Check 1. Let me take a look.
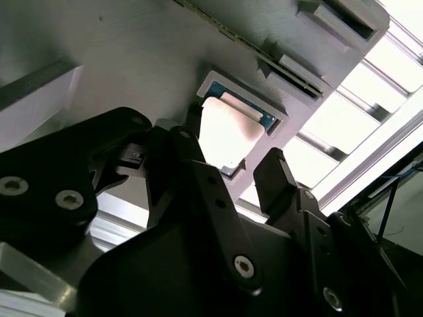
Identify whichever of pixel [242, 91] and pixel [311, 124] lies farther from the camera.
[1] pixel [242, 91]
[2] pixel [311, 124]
[2]
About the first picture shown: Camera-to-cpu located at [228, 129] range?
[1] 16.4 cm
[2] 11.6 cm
[1]
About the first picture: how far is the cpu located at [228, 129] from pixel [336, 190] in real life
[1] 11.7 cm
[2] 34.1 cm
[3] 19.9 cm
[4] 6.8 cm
[1]
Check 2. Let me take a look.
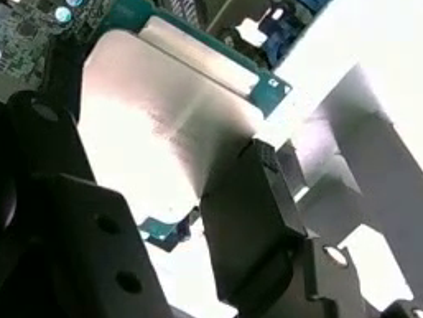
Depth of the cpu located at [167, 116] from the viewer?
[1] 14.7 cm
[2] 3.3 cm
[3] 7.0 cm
[1]
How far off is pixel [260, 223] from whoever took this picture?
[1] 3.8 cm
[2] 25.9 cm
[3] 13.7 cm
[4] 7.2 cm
[3]
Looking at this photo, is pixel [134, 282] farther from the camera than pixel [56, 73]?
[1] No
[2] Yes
[1]
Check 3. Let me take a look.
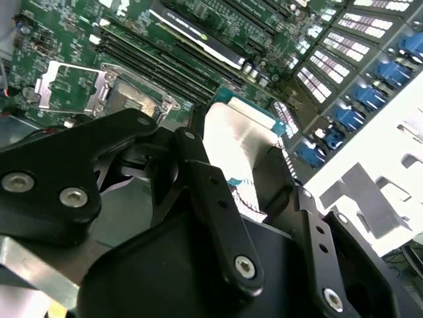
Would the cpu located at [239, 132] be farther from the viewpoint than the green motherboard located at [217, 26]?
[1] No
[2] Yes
[1]
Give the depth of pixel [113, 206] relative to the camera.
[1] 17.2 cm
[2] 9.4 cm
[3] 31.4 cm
[3]
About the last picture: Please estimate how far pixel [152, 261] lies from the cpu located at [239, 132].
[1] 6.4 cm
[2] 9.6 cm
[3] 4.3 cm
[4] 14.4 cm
[2]
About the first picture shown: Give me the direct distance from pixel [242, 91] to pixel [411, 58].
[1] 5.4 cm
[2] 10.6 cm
[2]
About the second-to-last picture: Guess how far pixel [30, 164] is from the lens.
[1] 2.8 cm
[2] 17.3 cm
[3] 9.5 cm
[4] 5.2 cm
[3]
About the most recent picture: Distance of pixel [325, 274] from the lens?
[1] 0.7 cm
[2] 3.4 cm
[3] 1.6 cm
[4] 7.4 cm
[4]
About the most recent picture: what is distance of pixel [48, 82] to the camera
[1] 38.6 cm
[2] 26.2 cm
[2]
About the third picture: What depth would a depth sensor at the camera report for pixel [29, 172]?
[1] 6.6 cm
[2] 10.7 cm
[1]
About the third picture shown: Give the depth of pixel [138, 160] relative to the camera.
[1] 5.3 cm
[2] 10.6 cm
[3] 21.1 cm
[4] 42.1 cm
[2]
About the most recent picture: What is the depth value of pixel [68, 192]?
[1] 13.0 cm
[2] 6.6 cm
[2]
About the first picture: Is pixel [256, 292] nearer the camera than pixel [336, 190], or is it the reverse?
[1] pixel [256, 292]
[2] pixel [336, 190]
[1]
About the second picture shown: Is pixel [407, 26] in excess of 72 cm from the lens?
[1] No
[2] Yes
[1]
